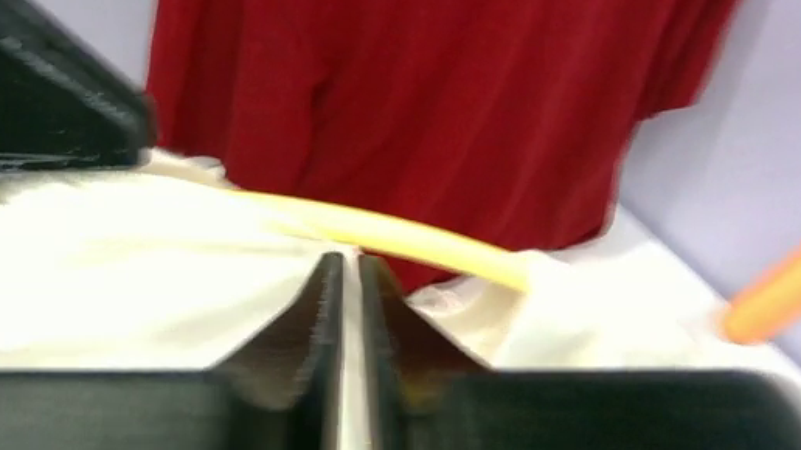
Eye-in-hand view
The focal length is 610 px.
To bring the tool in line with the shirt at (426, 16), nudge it right.
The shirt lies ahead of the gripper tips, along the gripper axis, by 0.278 m.
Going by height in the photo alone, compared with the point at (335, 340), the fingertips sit higher.
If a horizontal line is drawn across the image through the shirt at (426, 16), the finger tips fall below it.
